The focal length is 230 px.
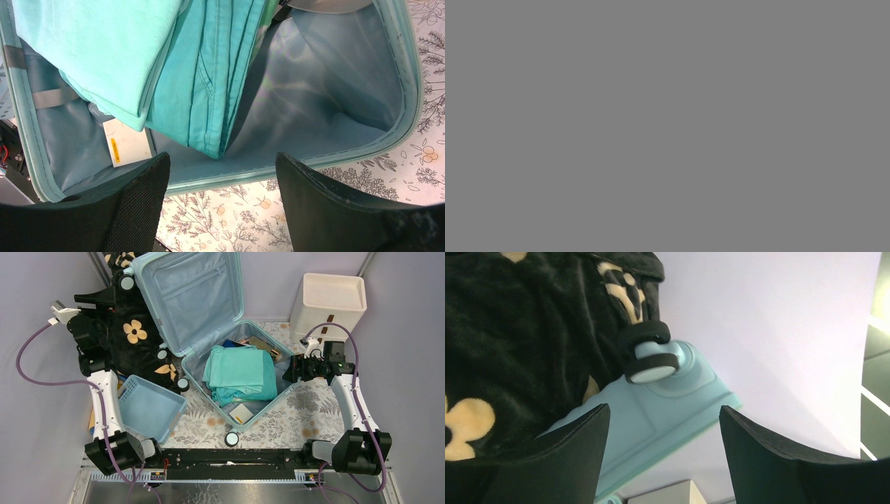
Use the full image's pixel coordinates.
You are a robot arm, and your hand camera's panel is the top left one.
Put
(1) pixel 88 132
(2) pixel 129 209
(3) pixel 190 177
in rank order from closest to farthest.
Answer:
1. (2) pixel 129 209
2. (3) pixel 190 177
3. (1) pixel 88 132

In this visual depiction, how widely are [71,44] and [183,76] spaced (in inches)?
5.02

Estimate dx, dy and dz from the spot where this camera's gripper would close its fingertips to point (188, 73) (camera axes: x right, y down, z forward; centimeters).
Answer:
(-3.2, -6.8, 5.5)

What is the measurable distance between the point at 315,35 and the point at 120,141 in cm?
31.0

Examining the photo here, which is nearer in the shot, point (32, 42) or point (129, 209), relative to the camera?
point (129, 209)

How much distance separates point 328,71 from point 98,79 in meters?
0.234

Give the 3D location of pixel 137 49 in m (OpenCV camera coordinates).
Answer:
(-0.076, -0.069, 0.196)

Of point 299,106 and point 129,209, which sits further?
point 299,106

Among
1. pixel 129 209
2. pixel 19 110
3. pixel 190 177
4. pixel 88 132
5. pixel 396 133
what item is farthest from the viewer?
pixel 88 132

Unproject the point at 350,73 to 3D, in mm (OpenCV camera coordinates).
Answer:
(115, -50, 206)

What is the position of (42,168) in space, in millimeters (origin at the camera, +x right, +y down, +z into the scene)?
(-242, 52, 297)

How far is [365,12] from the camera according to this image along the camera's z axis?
176 mm

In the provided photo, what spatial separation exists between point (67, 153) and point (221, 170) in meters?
0.246

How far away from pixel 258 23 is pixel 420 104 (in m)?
0.137

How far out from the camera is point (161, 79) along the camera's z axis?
0.209 m

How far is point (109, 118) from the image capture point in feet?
1.210

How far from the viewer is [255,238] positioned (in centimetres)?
32.0

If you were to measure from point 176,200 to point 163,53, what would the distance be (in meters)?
0.243

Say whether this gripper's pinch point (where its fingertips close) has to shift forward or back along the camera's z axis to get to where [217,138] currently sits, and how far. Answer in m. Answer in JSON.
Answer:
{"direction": "forward", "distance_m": 0.096}

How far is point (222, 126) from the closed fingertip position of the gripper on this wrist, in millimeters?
89

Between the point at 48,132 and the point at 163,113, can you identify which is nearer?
the point at 163,113

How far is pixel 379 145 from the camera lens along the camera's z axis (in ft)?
0.520

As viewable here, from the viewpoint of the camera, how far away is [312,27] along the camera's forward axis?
0.228 m

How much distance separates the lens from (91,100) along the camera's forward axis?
0.842ft

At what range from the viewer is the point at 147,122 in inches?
10.03

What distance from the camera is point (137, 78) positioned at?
0.198 meters

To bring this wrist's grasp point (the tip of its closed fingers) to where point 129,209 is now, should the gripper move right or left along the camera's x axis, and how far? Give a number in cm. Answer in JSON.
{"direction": "left", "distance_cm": 3.6}
